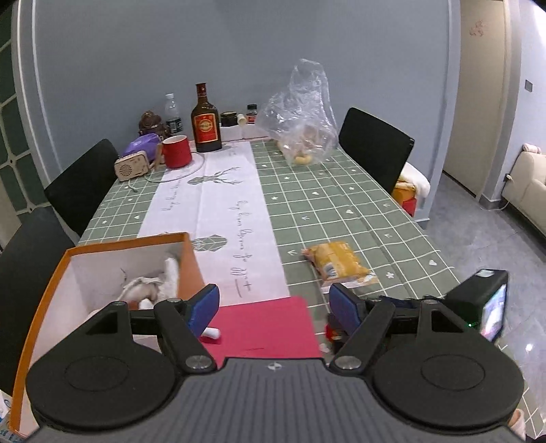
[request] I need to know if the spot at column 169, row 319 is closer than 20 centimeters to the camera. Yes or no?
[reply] Yes.
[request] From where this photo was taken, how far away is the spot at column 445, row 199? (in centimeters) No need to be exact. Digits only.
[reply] 191
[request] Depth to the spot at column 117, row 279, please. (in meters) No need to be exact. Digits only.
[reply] 0.34
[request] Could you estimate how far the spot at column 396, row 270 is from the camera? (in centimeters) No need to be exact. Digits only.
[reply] 40
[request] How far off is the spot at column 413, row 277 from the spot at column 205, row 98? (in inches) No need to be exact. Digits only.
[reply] 31
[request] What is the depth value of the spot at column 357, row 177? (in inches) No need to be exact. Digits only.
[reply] 26
